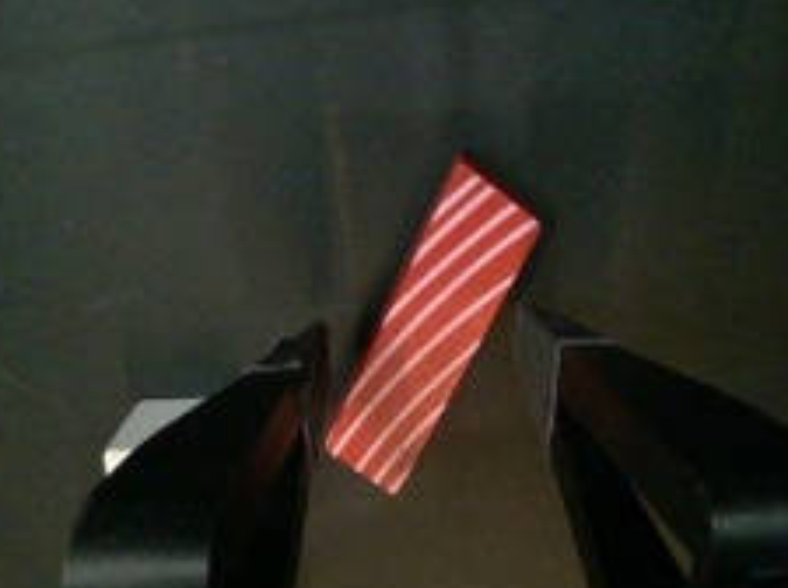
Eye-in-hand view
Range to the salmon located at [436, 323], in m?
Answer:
The camera is 0.138m from the salmon located at [436, 323].
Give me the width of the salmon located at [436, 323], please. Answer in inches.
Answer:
0.9in, roughly.
